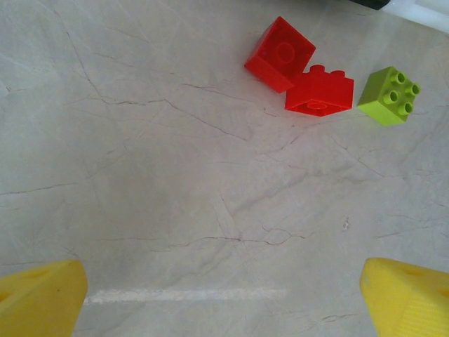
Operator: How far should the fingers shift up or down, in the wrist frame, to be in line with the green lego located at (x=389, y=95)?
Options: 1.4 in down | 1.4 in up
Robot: 1.4 in up
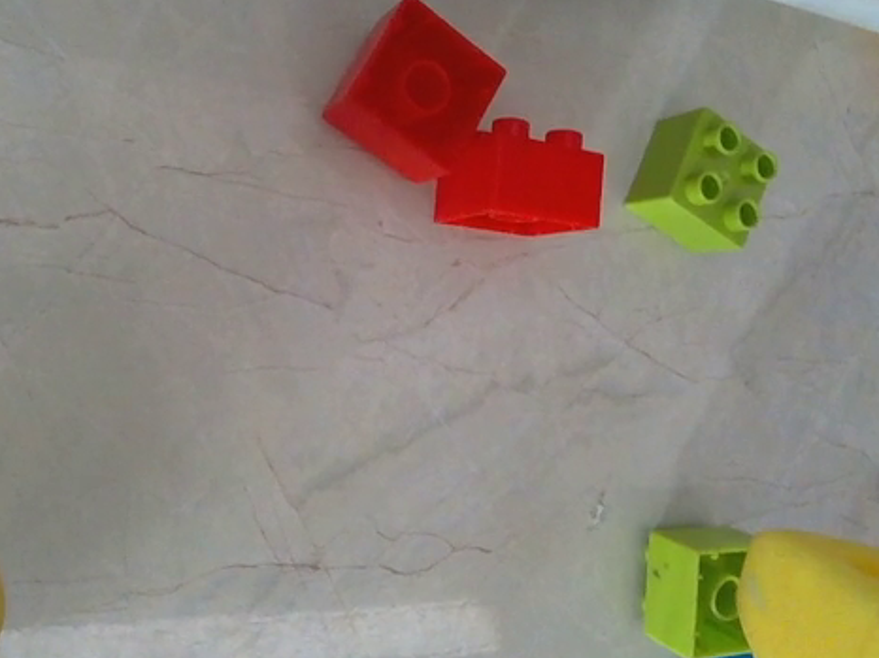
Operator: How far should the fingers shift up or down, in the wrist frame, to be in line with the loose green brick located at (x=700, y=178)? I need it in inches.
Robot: 0.4 in up
